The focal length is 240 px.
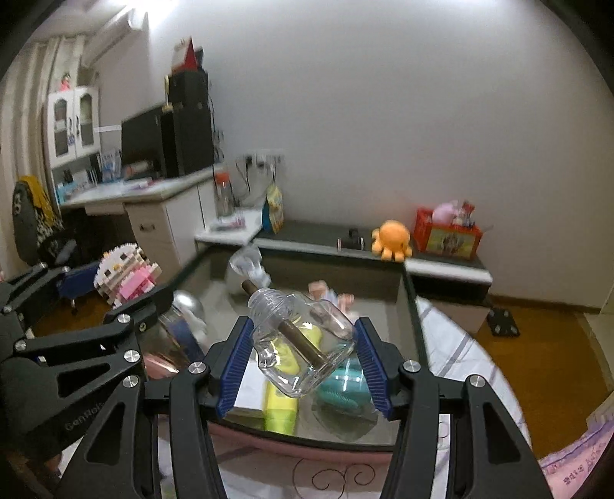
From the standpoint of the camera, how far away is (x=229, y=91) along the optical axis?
1004 millimetres

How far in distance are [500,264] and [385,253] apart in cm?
92.0

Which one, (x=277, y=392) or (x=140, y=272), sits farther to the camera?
(x=277, y=392)

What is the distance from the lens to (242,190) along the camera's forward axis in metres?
1.29

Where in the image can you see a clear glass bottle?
[303,341]

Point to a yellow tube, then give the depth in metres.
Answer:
[284, 406], 0.163 metres

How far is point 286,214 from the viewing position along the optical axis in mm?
1323

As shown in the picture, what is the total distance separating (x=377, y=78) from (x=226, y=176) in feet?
3.06

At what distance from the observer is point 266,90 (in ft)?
3.19

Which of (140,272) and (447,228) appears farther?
(447,228)

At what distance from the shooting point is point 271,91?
3.187ft

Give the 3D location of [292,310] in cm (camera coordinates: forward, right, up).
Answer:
(11.8, -0.5, -2.4)

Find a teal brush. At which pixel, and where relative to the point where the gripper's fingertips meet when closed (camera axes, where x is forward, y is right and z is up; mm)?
(345, 383), offset (30, 32, -54)

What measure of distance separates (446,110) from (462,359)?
3.822 feet

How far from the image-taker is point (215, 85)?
0.99 m

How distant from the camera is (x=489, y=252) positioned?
1.10 m

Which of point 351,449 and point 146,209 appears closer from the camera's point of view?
point 351,449

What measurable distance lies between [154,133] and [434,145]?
1.54 meters

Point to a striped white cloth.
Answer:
[453, 349]

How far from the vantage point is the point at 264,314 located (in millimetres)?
114

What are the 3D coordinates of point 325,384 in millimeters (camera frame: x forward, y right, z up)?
(165, 18, -93)
